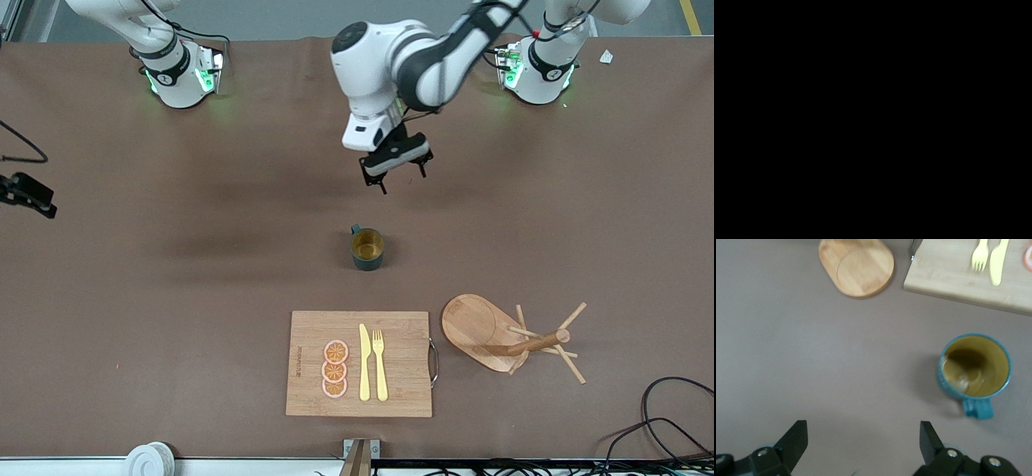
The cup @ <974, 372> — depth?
The cup @ <974, 372> appears at a camera distance of 317mm.
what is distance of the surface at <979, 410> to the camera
The picture puts the surface at <979, 410> at a depth of 227mm.
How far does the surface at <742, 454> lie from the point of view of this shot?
The camera's distance to the surface at <742, 454> comes out to 368mm.
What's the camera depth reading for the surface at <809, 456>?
The surface at <809, 456> has a depth from the camera of 339mm.
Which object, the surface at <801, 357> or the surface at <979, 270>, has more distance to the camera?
Of the two, the surface at <801, 357> and the surface at <979, 270>, the farther is the surface at <801, 357>.
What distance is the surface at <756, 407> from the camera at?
The surface at <756, 407> is at a depth of 389mm.
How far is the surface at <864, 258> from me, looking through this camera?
The camera is separated from the surface at <864, 258> by 420mm.
